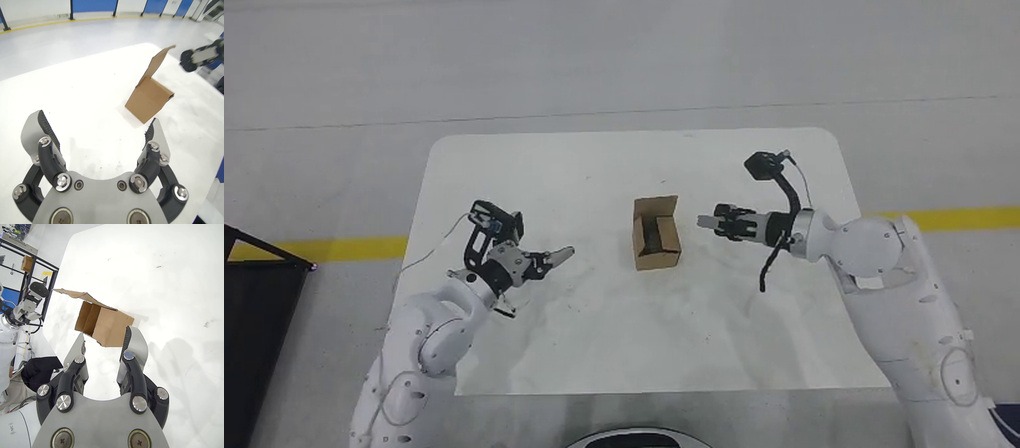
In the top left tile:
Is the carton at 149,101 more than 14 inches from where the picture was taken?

nope

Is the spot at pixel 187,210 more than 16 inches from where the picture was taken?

nope

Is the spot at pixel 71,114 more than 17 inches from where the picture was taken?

nope

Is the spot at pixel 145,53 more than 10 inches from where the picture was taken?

yep

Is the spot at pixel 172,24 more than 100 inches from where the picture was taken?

yep

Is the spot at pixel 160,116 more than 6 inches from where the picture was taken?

yep

